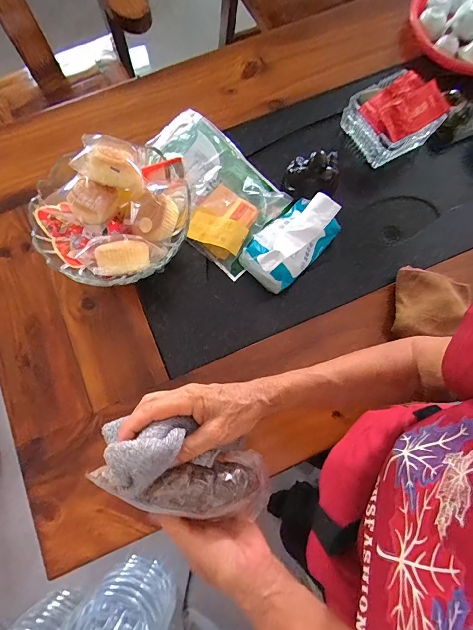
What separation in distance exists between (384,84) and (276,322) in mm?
460

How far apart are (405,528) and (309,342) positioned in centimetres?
30.5

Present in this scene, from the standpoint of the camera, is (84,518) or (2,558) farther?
(2,558)

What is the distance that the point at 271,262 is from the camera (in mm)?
522

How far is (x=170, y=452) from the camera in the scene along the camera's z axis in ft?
0.976

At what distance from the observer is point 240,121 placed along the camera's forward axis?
0.709 meters

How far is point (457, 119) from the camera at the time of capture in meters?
0.633

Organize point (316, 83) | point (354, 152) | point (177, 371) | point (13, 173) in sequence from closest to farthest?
point (177, 371) → point (13, 173) → point (354, 152) → point (316, 83)

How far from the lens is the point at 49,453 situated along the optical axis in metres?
0.526

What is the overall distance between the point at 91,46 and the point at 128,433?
124.2 centimetres

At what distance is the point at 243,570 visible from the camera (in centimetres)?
32.4

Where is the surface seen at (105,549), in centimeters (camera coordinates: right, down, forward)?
(-18.2, 32.6, 49.3)

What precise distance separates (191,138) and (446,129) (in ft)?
1.498

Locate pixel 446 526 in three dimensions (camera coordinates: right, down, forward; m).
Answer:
(0.144, 0.145, 0.242)

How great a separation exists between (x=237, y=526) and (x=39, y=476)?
1.084 ft

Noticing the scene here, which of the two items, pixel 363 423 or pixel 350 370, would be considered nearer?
pixel 350 370

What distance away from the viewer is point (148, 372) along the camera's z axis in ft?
1.832

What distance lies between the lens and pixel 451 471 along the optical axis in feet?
0.839

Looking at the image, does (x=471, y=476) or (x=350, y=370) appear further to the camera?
(x=350, y=370)

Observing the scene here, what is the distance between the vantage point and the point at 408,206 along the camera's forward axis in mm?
651

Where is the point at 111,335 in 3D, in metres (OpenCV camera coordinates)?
(-0.205, 0.034, 0.579)

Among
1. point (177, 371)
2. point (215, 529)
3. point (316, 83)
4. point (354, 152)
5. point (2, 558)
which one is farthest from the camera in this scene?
point (2, 558)

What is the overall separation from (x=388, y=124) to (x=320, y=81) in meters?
0.401
